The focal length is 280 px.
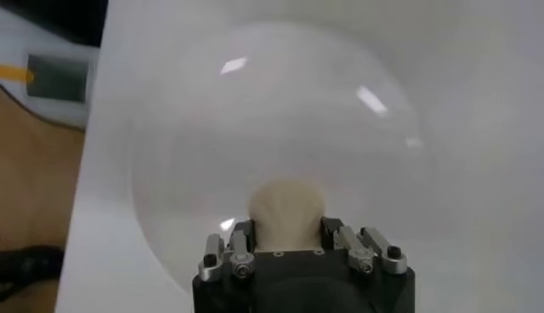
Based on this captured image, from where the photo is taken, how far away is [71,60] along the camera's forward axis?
2.594ft

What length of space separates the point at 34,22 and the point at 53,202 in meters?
0.635

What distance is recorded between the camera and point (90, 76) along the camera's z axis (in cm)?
80.0

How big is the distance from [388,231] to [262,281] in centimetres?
23.2

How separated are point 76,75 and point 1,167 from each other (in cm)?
55.0

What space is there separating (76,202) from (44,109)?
2.283ft

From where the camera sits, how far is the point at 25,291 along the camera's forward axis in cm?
97.3

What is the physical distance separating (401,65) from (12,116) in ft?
4.287

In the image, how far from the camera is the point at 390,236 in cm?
32.5

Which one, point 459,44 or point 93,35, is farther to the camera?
point 93,35

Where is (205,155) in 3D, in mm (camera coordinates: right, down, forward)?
(-76, -7, 308)

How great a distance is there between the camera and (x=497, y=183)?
34.5cm

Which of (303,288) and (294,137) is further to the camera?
(294,137)

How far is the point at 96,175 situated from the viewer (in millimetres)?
298

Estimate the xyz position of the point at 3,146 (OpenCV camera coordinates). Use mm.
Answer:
(-990, -55, 1015)

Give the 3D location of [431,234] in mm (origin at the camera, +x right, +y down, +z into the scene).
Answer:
(187, 86, 332)

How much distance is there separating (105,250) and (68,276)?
0.045 metres

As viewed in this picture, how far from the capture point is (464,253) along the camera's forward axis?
13.20 inches

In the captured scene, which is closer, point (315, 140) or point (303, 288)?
point (303, 288)

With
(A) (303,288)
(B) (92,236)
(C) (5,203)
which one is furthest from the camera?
(C) (5,203)

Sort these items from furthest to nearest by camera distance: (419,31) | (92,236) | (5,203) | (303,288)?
(5,203), (419,31), (92,236), (303,288)

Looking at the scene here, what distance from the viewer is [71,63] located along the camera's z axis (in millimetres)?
791

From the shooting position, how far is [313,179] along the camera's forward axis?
31.9 cm
